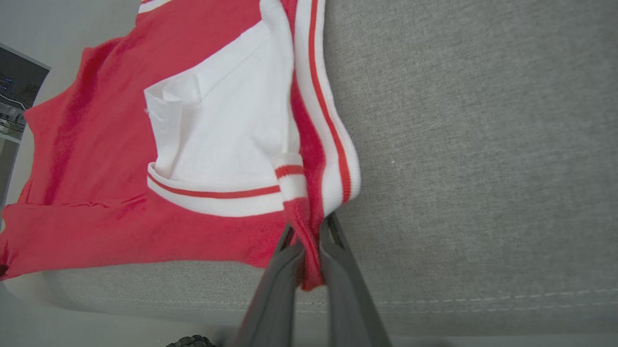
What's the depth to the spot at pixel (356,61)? Looks like 139 mm.
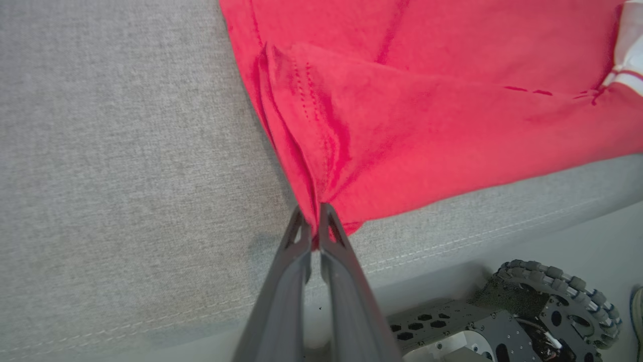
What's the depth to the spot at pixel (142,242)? Looks like 114 mm.
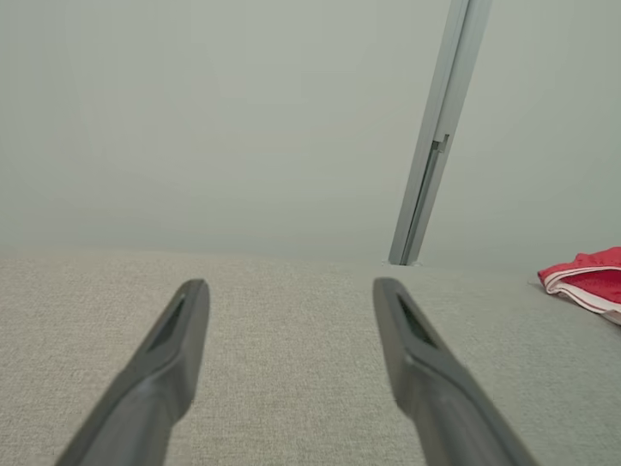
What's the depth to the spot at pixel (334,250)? Looks like 809 mm.
